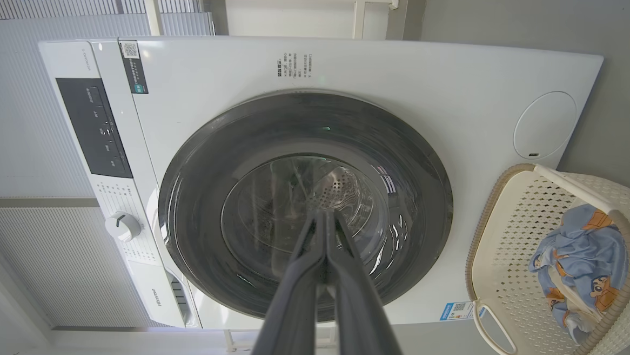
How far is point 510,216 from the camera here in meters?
0.45

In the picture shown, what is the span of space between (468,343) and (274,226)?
621 mm

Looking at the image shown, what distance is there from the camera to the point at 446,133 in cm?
39.3

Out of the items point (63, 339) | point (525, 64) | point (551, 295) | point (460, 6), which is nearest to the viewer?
point (525, 64)

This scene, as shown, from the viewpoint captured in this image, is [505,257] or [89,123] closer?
[89,123]

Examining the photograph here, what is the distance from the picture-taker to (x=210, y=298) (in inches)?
19.91

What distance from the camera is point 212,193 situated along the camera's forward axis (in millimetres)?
411

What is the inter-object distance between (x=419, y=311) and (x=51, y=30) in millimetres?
1877

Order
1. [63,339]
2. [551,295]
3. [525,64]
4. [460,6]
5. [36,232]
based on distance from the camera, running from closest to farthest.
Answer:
[525,64] < [551,295] < [460,6] < [36,232] < [63,339]

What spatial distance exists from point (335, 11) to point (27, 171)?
206.9 cm

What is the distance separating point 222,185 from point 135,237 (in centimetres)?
20.4

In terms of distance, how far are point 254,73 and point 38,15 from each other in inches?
62.52

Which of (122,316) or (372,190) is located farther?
(122,316)

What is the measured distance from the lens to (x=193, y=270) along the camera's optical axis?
461 millimetres

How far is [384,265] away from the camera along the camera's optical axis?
48.0 centimetres

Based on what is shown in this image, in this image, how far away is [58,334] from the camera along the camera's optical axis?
2.28m

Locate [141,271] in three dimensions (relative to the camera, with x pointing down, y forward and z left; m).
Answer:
(0.180, 0.506, 0.330)

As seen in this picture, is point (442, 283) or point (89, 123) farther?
point (442, 283)

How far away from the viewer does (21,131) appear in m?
1.48

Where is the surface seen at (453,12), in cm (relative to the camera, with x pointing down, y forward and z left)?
(-48.7, 76.8, -40.8)

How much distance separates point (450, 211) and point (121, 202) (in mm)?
536

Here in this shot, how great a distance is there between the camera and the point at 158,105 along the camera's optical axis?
0.36 m

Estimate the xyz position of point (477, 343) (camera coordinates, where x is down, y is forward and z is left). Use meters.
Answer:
(0.417, 0.661, -0.409)
